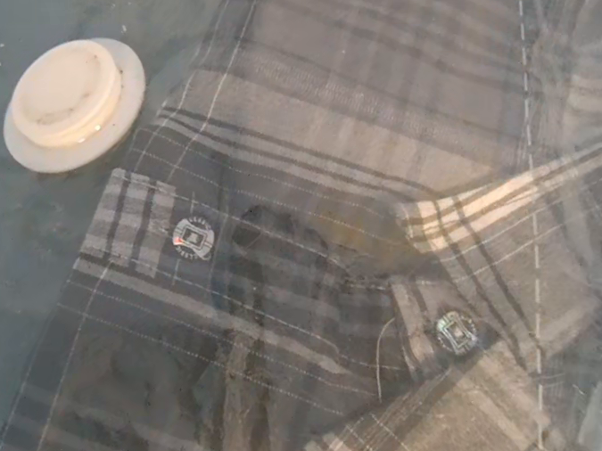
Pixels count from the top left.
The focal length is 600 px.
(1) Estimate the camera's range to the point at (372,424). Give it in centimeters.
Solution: 17.6 centimeters
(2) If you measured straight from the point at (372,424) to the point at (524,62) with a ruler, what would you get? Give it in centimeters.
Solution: 11.9 centimeters
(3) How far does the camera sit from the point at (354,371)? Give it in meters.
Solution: 0.178 meters
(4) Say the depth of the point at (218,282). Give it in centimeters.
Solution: 18.6 centimeters
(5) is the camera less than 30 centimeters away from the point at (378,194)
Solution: yes
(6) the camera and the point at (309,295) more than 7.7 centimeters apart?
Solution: yes
